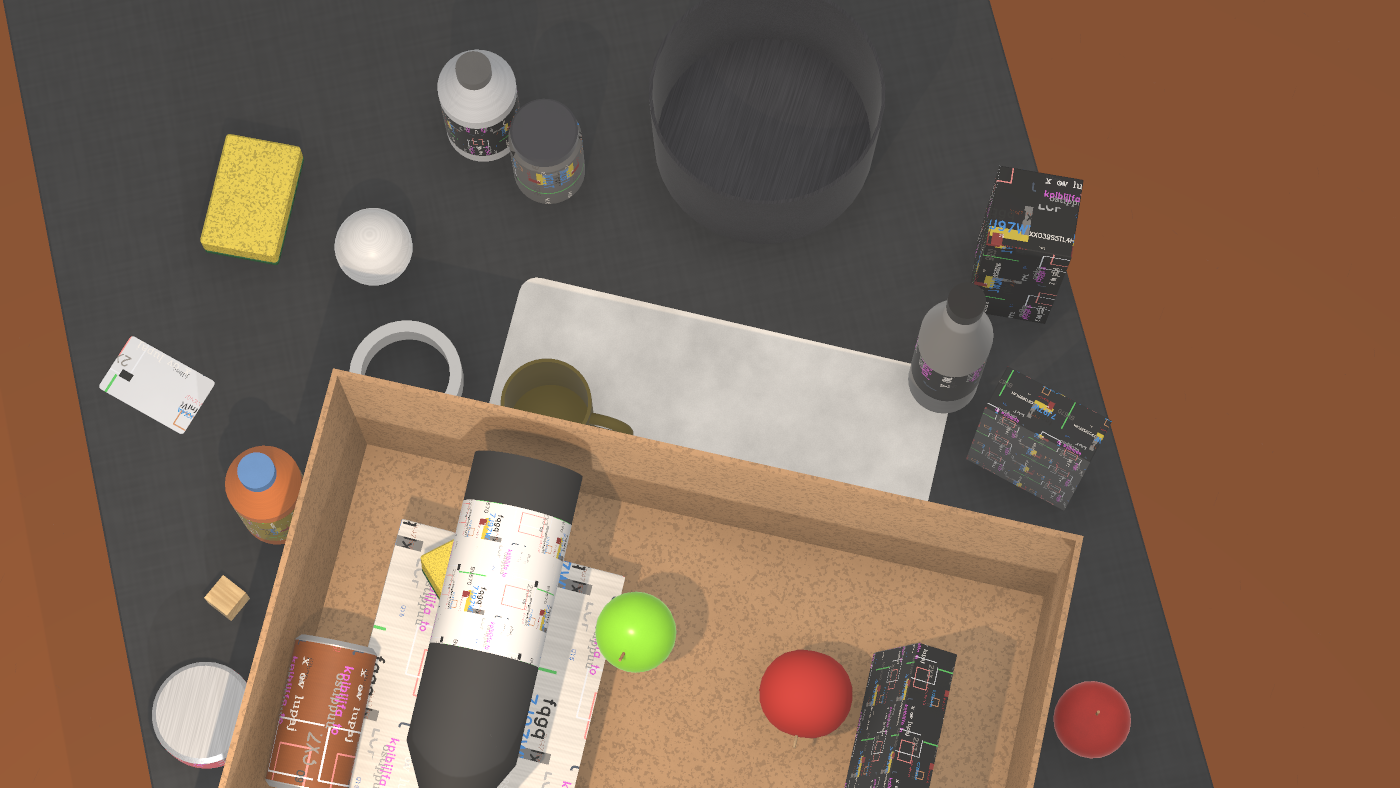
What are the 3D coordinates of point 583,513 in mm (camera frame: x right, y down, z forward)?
(-99, 102, 2499)

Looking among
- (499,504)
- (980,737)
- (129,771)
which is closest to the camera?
(499,504)

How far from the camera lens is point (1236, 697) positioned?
3.28m

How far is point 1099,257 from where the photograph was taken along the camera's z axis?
3421 millimetres

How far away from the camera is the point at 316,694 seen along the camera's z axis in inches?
90.91

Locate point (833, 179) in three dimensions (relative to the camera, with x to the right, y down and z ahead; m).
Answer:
(0.117, -0.188, 2.578)

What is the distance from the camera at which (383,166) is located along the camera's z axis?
8.480ft

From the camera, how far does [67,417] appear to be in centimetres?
336.7

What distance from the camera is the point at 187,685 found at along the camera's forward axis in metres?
2.43

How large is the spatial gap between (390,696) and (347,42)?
60.8cm

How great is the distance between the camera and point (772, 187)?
2.58m

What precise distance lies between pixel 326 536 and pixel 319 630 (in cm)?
9.9

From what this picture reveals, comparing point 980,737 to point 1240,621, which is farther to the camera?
point 1240,621

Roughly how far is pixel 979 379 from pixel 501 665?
49.5cm

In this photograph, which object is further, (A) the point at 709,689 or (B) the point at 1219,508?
(B) the point at 1219,508

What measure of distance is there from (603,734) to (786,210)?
46.5 centimetres

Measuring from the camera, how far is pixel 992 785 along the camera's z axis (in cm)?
243.8
